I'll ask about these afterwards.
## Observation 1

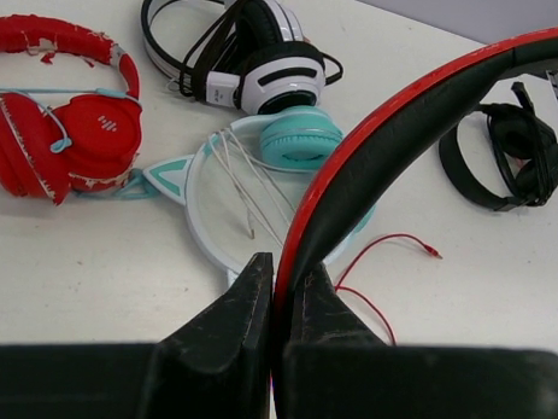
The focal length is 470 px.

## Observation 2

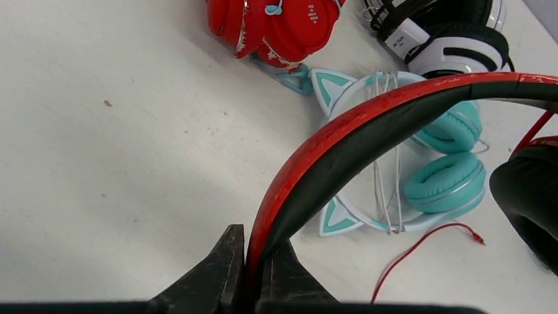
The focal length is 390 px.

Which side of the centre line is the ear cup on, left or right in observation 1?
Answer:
Left
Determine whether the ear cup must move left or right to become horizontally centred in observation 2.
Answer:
Left
